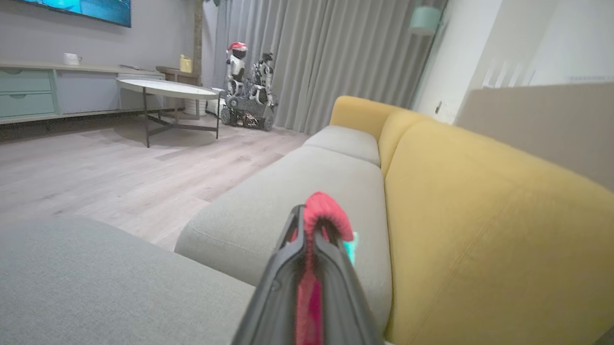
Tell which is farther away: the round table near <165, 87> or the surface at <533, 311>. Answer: the round table near <165, 87>
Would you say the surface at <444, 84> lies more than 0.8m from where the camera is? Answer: yes
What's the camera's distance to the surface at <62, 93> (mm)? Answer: 1746mm
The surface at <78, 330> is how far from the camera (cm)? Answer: 28.0cm
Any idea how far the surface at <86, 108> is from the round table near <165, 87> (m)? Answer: 0.659m
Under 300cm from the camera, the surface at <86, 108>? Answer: yes
